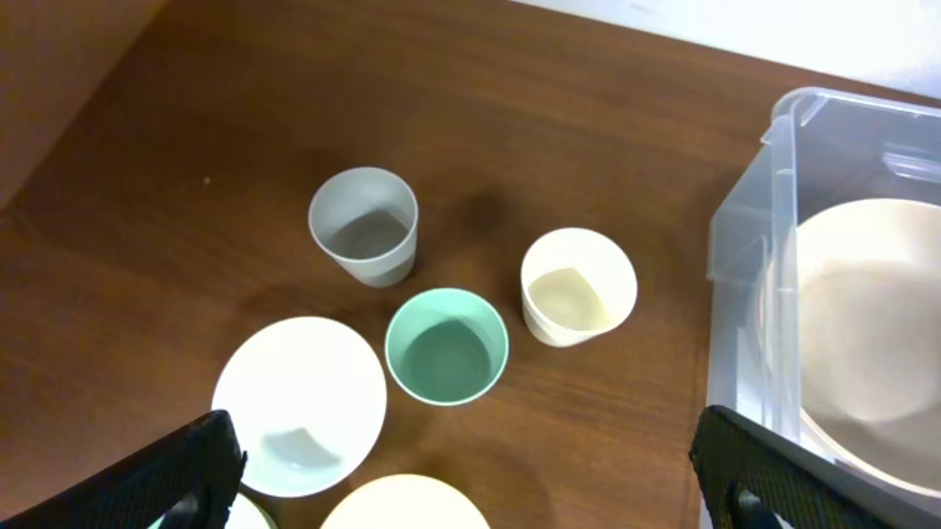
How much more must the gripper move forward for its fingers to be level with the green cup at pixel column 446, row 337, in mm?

246

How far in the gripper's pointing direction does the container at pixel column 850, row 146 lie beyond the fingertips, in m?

0.269

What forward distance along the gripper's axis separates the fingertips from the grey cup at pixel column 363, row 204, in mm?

300

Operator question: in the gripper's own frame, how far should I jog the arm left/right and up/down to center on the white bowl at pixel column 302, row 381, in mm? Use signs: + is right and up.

(-134, -175)

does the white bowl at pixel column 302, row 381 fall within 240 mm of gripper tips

no

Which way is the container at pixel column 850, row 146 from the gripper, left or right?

right

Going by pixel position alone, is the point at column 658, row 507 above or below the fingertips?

below

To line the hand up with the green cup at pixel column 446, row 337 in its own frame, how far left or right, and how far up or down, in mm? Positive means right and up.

(-21, -146)

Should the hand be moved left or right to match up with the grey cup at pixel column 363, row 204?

left

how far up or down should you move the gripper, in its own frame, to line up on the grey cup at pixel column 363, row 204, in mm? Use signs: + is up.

-54

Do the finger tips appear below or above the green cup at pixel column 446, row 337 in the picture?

below

